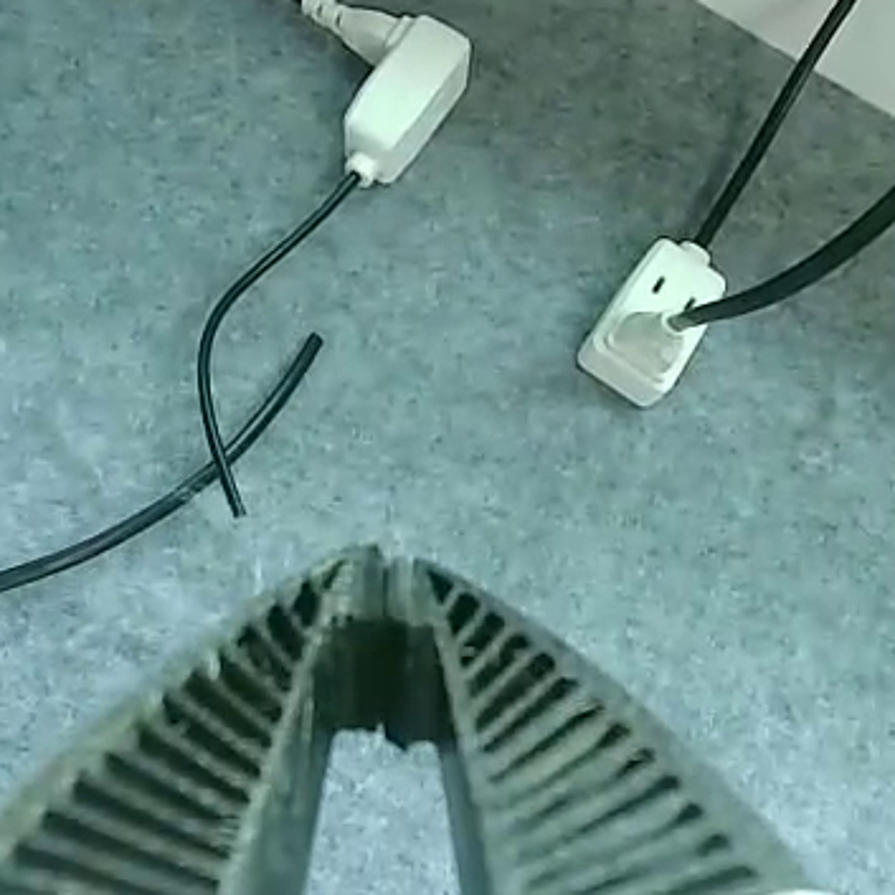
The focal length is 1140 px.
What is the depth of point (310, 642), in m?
0.11
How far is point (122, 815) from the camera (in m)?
0.09
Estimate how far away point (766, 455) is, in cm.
37.4
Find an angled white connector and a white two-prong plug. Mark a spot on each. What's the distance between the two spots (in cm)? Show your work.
Angled white connector: pixel (419, 57), depth ≈ 35.8 cm
White two-prong plug: pixel (632, 353), depth ≈ 35.2 cm
Gap in the image plane ≈ 11.4 cm
Depth gap = 35.8 - 35.2 = 0.6 cm
Straight-line distance = √(gap in the image plane² + depth gap²) = √(11.4² + 0.6²) = 11.4 cm
